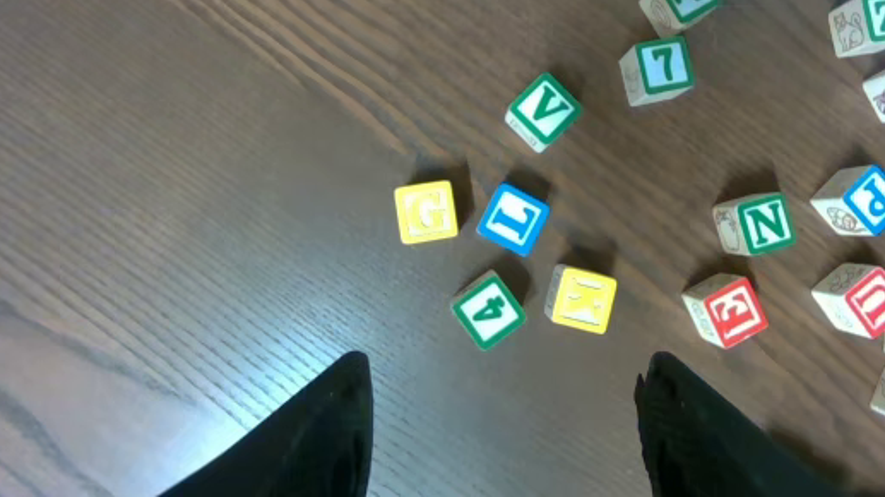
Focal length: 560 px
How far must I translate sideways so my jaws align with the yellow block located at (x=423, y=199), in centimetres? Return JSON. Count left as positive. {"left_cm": 4.1}
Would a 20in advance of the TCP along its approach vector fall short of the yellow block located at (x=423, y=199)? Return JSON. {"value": false}
